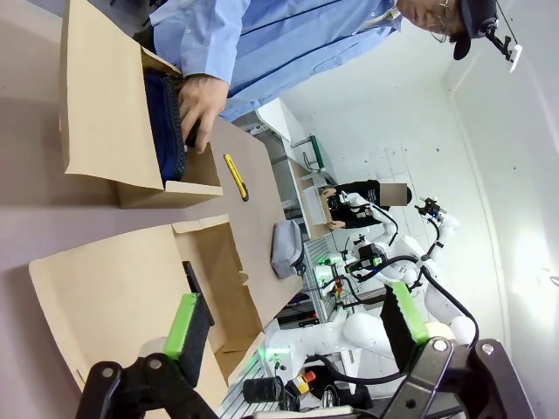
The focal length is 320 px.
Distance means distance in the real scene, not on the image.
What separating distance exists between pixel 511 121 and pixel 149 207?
301.5 cm

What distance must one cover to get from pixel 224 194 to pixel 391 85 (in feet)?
10.10

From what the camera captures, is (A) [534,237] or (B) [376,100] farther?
(B) [376,100]

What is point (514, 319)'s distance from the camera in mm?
2784

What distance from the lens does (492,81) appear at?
91.32 inches

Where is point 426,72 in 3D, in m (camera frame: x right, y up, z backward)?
(1.598, 1.544, -2.945)

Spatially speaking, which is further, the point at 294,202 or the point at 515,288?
the point at 515,288

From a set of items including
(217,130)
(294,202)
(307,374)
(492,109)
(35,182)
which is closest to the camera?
(35,182)

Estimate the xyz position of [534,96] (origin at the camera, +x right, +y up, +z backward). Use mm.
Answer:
(2028, 934, -1793)

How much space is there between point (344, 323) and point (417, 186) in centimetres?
269.0

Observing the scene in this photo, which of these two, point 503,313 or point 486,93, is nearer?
point 486,93

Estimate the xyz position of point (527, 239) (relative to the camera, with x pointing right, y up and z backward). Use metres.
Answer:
(2.395, -0.246, -2.394)

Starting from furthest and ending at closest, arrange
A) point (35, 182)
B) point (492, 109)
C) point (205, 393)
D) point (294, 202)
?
point (492, 109), point (294, 202), point (205, 393), point (35, 182)

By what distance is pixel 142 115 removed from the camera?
14.94 inches

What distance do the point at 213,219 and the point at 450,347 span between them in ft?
1.50

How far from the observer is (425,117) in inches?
127.18

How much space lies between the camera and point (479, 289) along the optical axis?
304.0 centimetres

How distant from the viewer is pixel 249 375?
0.89 m

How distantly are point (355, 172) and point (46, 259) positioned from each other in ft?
11.06

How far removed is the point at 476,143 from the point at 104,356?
372.6 cm

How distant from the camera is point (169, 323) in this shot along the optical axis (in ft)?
1.11

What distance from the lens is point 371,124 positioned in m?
3.37

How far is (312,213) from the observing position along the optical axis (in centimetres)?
212.1
